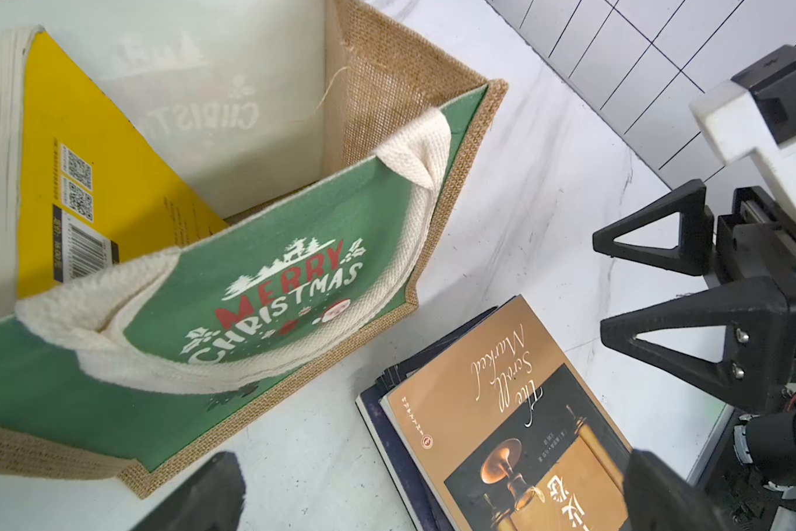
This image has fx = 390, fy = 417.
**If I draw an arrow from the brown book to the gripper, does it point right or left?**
left

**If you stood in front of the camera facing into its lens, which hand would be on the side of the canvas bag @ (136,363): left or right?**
right

